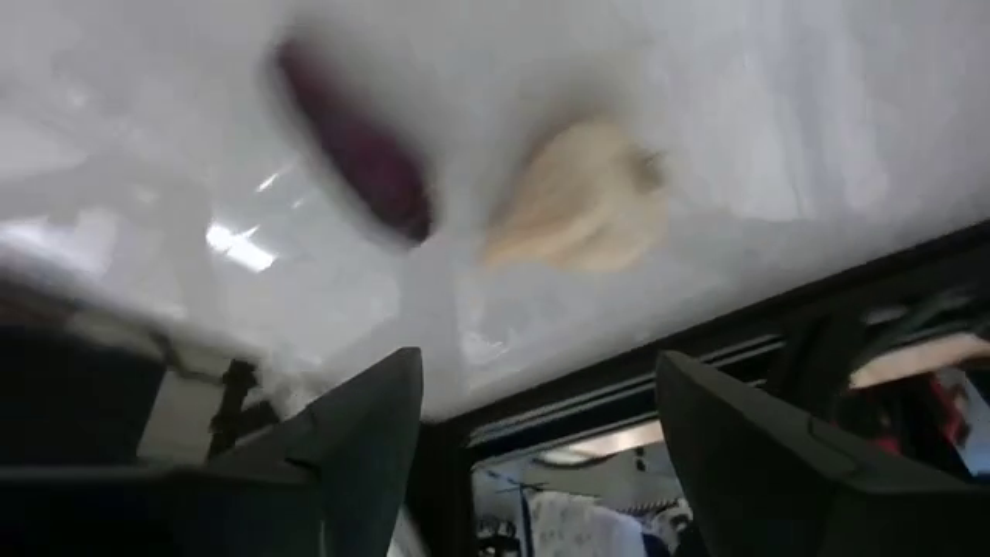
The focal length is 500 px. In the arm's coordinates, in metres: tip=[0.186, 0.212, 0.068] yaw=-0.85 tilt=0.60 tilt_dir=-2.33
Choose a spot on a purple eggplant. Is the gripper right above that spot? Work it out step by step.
Purple eggplant: at (359, 147)
Where the gripper would land: (524, 197)
Offset right in the image: about -0.043 m
Offset up in the image: about 0.014 m
Image right, in the arm's axes = (cos(yaw), sin(yaw)) = (cos(-0.85), sin(-0.85)) = (0.660, -0.751)
Image up, in the arm's axes = (-sin(yaw), cos(yaw)) = (0.751, 0.660)
Move = offset right * image right + offset up * image up = -0.043 * (0.660, -0.751) + 0.014 * (0.751, 0.660) = (-0.018, 0.042) m
New position = tip + move = (0.186, 0.212) + (-0.018, 0.042) = (0.168, 0.254) m
Distance to move = sqrt((-0.018)^2 + 0.042^2) = 0.046 m
Lined up (within 0.02 m)? 0.046 >= 0.02, so no
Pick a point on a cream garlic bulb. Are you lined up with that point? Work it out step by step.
Cream garlic bulb: at (580, 198)
Where the gripper would land: (524, 197)
Offset right in the image: about 0.013 m
Offset up in the image: about 0.010 m
Image right, in the arm's axes = (cos(yaw), sin(yaw)) = (cos(-0.85), sin(-0.85)) = (0.660, -0.751)
Image up, in the arm's axes = (-sin(yaw), cos(yaw)) = (0.751, 0.660)
Move = offset right * image right + offset up * image up = 0.013 * (0.660, -0.751) + 0.010 * (0.751, 0.660) = (0.016, -0.003) m
New position = tip + move = (0.186, 0.212) + (0.016, -0.003) = (0.202, 0.209) m
Distance to move = sqrt(0.016^2 + (-0.003)^2) = 0.016 m
Lined up (within 0.02 m)? 0.016 < 0.02, so yes
